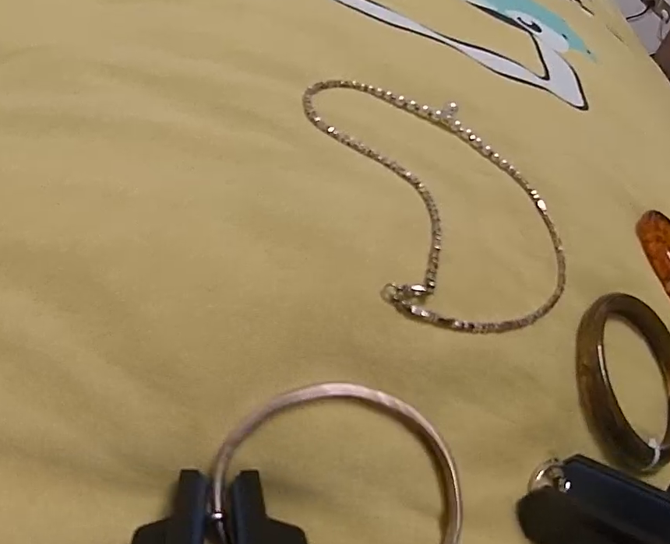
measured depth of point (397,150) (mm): 192
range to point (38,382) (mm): 100
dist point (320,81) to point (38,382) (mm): 172
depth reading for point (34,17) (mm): 204
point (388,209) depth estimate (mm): 169
